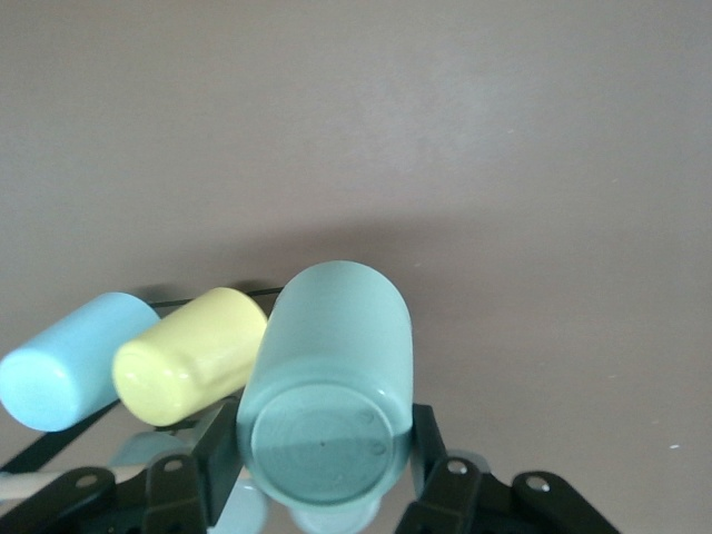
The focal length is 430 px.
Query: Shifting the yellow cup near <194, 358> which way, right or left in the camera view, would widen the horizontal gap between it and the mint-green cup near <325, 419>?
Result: Left
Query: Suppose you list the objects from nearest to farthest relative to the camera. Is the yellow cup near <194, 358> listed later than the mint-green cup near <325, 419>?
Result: Yes
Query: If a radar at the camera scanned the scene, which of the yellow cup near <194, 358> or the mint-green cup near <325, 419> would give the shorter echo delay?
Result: The mint-green cup
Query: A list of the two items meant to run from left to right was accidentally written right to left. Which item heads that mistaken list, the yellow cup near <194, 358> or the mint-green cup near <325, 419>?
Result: The mint-green cup
